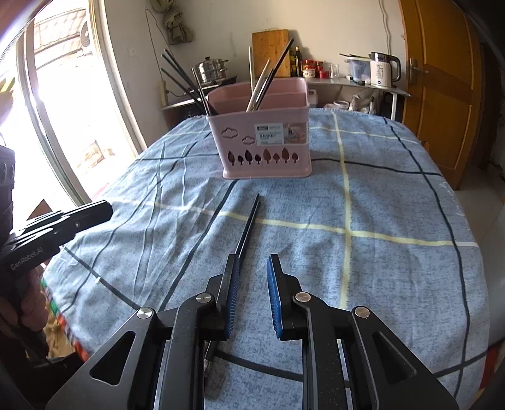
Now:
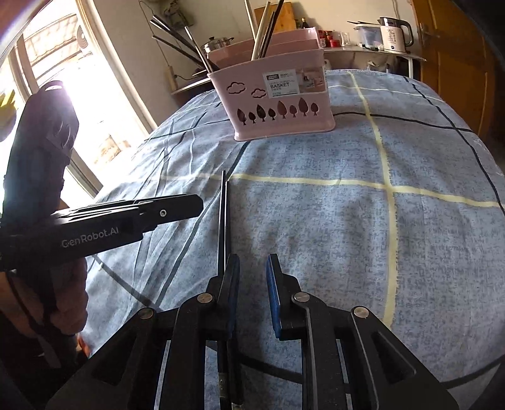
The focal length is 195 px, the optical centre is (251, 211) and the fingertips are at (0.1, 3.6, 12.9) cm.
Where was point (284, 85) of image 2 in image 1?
[272, 136]
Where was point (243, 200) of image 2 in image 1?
[230, 235]
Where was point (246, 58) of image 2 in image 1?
[242, 104]
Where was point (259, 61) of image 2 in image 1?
[253, 113]
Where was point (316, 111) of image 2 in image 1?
[296, 159]
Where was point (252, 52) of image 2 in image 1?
[248, 101]
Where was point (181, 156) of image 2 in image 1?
[174, 186]
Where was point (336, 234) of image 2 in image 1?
[301, 268]
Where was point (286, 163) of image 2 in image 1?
[266, 206]
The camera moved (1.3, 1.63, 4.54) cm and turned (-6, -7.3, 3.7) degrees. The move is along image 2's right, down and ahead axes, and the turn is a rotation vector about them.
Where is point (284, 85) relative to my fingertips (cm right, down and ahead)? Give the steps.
Match in image 1: (272, 136)
Lens distortion: too large to triangulate
Depth by eye ≈ 19.3 cm
Right of the camera ≈ 4.0 cm
Down from the camera ≈ -15.0 cm
Offset = (right, down, depth) - fingertips = (4.0, -15.0, 19.3) - (0.1, 3.6, 12.9) = (3.9, -18.6, 6.4) cm
Between the fingers? no
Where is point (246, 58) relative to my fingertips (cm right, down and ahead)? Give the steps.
Match in image 1: (242, 104)
Lens distortion: too large to triangulate
Depth by eye ≈ 20.2 cm
Right of the camera ≈ -0.7 cm
Down from the camera ≈ -20.8 cm
Offset = (right, down, depth) - fingertips = (-0.7, -20.8, 20.2) - (0.1, 3.6, 12.9) = (-0.8, -24.4, 7.3) cm
Between the fingers? no
